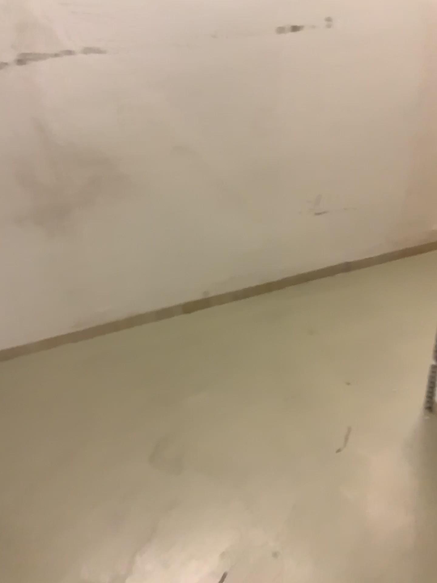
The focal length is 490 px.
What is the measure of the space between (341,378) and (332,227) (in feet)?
3.36

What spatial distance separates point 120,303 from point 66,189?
657mm

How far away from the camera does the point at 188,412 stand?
2.05 metres

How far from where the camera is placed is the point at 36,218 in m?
2.23

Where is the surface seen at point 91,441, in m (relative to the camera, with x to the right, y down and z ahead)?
(-0.50, 0.62, 1.96)

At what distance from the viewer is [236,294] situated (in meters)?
2.81

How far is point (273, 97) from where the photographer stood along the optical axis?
2377 mm

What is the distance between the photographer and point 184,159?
2.36 metres

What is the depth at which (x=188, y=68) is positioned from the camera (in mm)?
2184

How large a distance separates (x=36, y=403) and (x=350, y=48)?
224cm

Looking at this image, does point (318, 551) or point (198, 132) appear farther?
point (198, 132)

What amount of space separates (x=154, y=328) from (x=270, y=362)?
684 mm

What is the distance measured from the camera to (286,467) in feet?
5.76

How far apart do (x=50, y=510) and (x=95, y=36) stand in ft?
5.95

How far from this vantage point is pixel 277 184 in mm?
2594

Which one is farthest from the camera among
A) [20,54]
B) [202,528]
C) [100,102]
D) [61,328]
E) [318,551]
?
[61,328]

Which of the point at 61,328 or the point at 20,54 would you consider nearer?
the point at 20,54

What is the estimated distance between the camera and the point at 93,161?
2.21 m

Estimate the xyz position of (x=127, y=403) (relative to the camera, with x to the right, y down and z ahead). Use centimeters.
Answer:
(-39, 51, 214)

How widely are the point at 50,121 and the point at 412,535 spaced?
2027 millimetres

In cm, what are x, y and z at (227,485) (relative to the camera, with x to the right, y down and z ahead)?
(4, 70, 172)

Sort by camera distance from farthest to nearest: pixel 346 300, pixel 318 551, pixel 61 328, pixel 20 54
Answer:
pixel 346 300 → pixel 61 328 → pixel 20 54 → pixel 318 551

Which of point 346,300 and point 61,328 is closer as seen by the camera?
point 61,328
